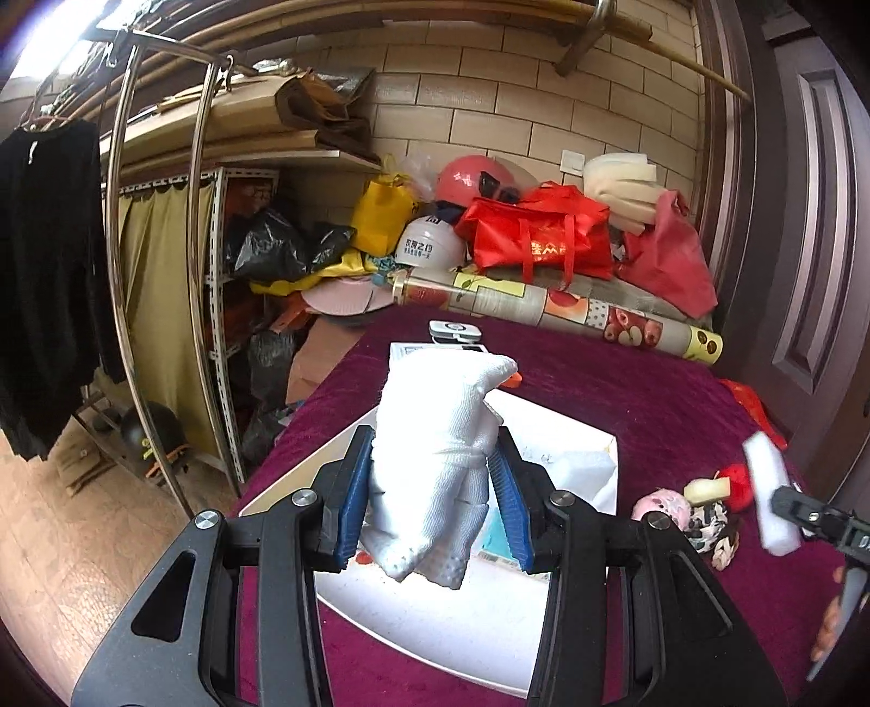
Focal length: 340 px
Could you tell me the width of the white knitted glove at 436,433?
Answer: It measures about 3.6 cm.
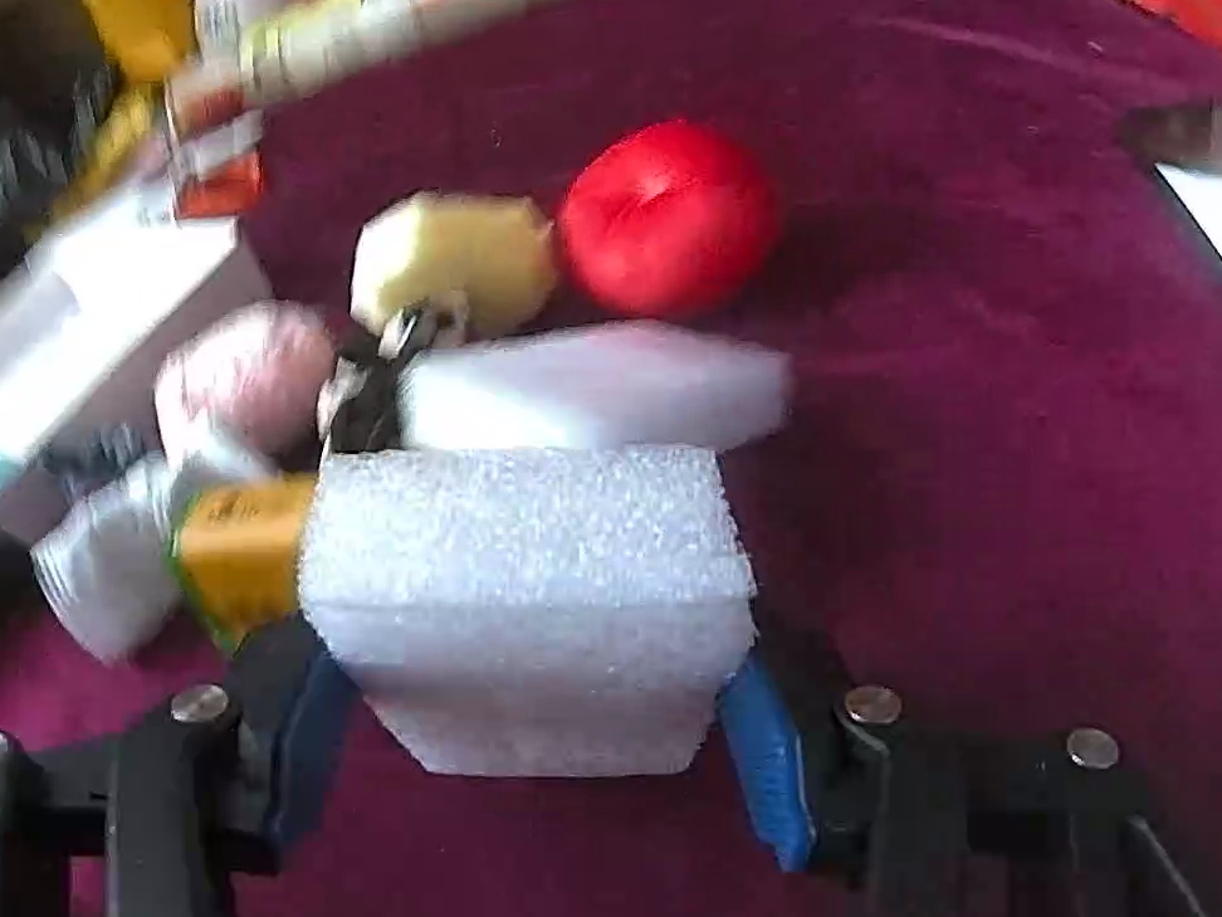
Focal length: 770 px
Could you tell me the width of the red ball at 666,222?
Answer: It measures about 6.5 cm.
